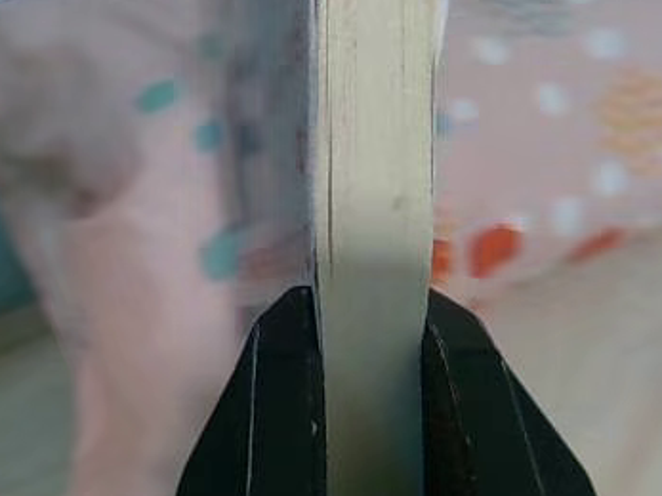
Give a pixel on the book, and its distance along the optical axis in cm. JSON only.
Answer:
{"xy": [363, 44], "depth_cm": 8.1}

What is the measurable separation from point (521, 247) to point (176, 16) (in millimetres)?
229

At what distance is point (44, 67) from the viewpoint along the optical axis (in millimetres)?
446

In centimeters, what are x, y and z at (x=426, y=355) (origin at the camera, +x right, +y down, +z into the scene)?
(1.0, 1.1, 8.5)

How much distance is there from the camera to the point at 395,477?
0.282ft

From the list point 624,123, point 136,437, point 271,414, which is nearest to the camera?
point 271,414

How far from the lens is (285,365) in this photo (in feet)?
0.262

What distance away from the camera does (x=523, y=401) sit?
78mm

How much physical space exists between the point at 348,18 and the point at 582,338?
0.420 meters

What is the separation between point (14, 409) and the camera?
0.914 meters

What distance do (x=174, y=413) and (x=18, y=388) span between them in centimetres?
64.3

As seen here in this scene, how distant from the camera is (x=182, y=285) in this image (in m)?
0.367

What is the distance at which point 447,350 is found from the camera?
82 mm

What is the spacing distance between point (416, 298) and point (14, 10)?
0.474m

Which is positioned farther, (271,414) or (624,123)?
(624,123)

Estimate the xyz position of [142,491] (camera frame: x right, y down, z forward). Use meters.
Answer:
(-0.091, 0.117, 0.378)

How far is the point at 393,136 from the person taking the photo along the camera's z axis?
8.3 cm

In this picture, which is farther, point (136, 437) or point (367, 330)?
point (136, 437)
